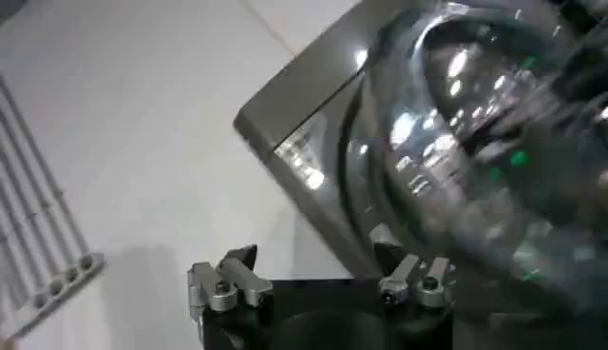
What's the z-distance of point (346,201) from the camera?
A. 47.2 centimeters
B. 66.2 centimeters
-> B
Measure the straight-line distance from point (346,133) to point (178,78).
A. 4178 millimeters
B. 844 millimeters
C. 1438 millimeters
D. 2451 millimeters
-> C
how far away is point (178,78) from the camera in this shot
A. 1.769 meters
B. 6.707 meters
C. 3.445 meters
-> A
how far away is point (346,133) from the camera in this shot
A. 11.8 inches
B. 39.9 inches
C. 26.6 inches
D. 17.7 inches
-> C
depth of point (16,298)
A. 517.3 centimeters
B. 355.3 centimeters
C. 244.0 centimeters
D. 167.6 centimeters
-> D
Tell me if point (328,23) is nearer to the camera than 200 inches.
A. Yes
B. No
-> A
